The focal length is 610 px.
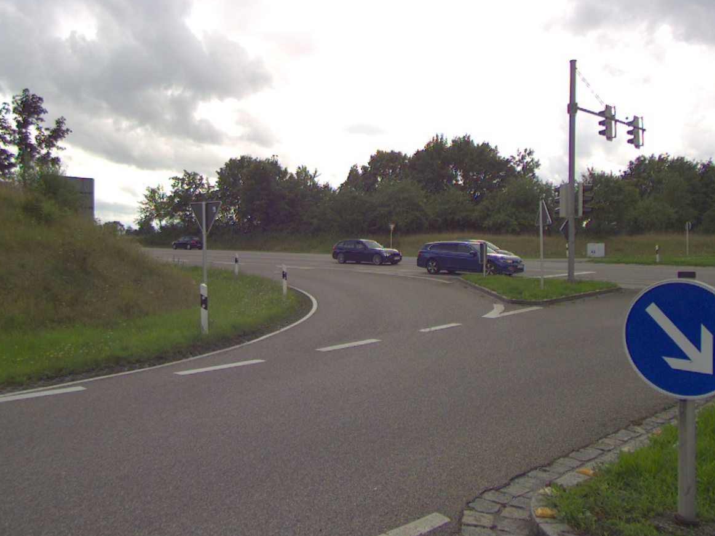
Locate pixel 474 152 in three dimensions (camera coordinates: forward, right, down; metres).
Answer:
(75.58, 13.98, -13.56)

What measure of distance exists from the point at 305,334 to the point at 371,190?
54626mm

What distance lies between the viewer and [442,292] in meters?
19.1

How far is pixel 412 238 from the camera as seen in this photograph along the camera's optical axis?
59279 mm

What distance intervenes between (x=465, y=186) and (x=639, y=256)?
3104 inches

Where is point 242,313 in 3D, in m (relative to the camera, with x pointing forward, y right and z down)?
(13.61, -2.62, 1.01)

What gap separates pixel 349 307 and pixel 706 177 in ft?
238

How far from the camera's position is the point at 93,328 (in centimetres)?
1108

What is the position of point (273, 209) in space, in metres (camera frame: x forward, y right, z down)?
(72.72, -10.27, -6.85)

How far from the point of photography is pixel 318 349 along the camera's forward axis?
32.7 ft

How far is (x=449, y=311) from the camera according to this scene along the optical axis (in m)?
14.8

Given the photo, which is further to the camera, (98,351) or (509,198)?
(509,198)

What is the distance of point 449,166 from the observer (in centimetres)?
7464

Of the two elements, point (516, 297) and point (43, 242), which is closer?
point (43, 242)

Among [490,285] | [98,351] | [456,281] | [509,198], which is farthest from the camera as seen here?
[509,198]

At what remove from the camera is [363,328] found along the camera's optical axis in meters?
12.4

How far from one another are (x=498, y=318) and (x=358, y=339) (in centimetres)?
413

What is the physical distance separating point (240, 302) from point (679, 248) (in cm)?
1407

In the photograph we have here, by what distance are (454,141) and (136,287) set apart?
210ft

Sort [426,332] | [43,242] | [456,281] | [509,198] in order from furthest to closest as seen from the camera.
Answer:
[509,198] → [456,281] → [43,242] → [426,332]

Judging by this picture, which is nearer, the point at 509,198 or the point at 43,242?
the point at 43,242

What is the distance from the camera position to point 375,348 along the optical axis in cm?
1006

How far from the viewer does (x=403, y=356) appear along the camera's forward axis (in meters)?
9.29
